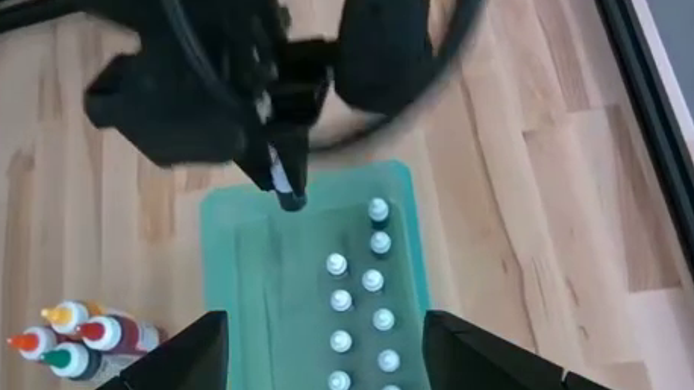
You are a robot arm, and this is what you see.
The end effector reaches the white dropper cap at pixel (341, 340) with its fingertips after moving 1.3 inches to the right, 6.1 inches down and 10.3 inches forward.
